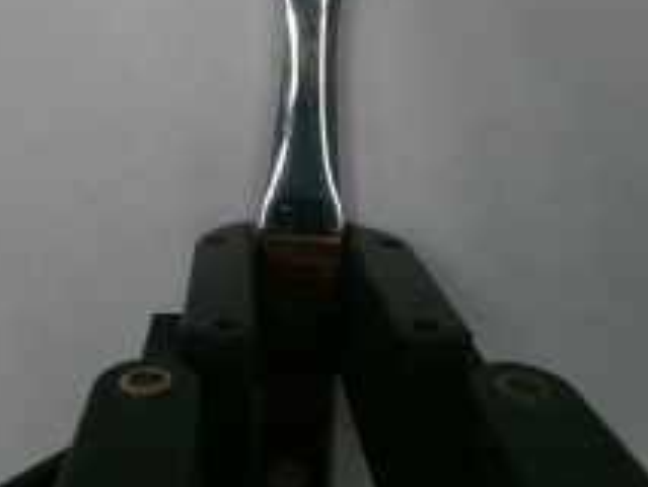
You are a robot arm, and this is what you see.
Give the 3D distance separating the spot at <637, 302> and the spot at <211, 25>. Approx. 0.081m
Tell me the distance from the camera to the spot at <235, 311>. Approx. 0.071m
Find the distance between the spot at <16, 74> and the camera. Approx. 0.098m
